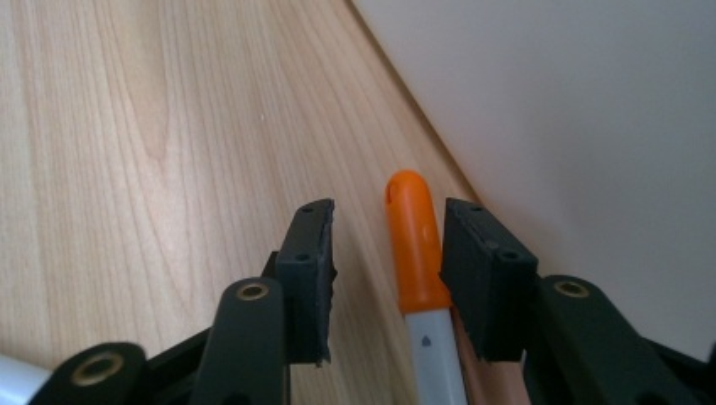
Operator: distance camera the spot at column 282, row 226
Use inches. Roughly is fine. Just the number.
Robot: 5
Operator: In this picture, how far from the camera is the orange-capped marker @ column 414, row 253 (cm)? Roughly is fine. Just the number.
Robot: 12
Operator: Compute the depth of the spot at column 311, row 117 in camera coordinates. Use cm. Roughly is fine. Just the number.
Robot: 14
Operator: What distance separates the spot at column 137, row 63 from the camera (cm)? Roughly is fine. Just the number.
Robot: 14
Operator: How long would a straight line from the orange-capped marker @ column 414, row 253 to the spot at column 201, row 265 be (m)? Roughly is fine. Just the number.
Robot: 0.07
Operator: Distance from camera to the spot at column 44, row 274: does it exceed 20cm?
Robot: no
